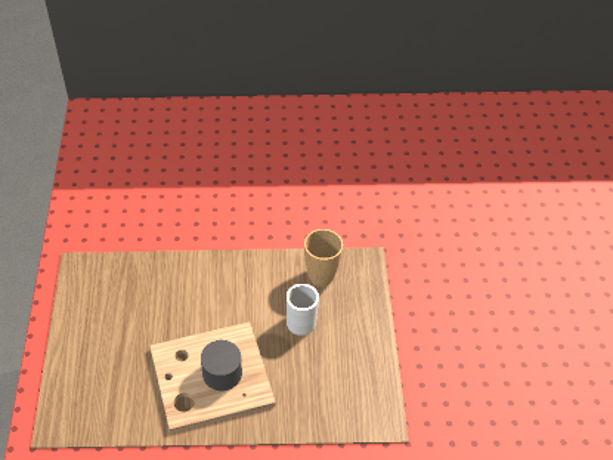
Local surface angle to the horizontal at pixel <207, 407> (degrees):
0°
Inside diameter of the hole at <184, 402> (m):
0.024 m
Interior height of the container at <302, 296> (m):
0.049 m
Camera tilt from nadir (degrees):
39°
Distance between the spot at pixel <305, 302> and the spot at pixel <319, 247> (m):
0.076 m
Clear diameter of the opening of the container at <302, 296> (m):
0.032 m
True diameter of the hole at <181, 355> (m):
0.016 m
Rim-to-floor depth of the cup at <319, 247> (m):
0.060 m
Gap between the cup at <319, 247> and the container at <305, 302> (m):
0.032 m
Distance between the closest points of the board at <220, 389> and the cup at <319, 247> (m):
0.095 m
